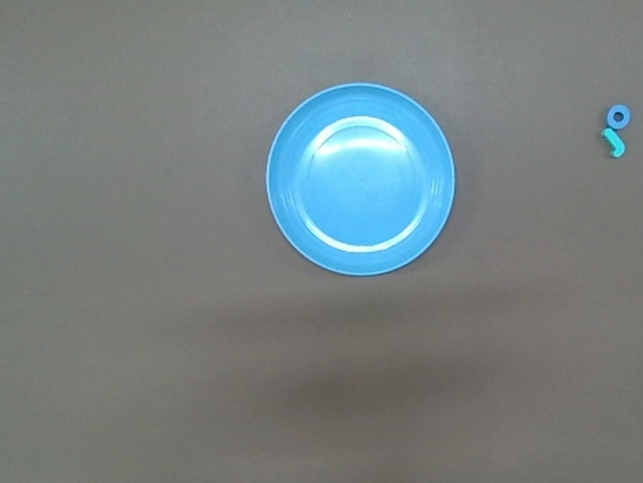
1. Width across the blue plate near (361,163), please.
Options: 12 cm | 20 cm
20 cm
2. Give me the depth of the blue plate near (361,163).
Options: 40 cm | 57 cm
57 cm
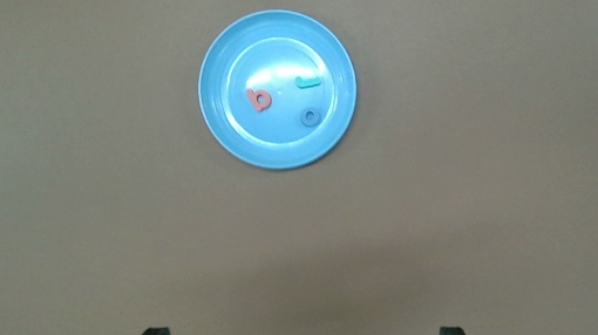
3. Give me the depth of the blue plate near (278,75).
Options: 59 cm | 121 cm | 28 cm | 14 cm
59 cm
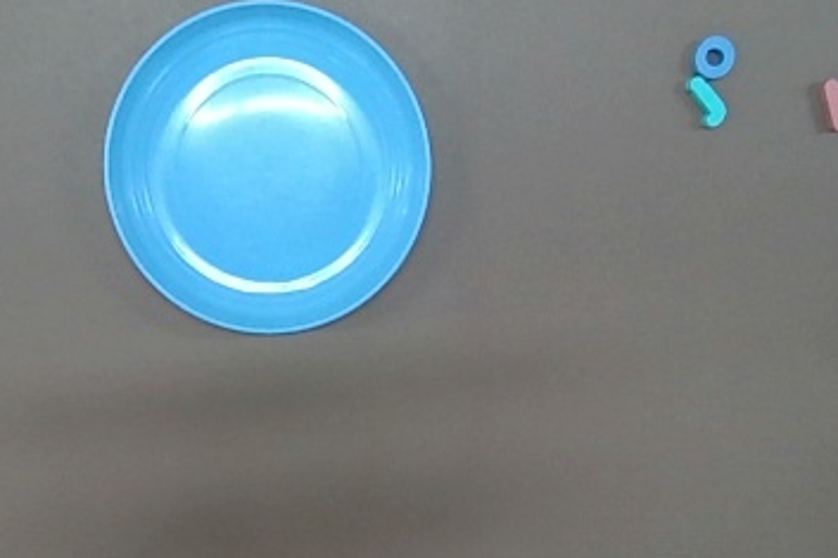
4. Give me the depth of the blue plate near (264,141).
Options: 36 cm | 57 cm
57 cm
